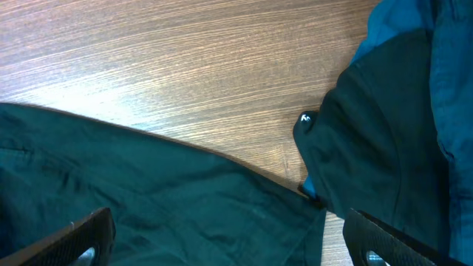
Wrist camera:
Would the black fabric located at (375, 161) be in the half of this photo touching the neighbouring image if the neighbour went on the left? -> no
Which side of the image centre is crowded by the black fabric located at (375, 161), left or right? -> right
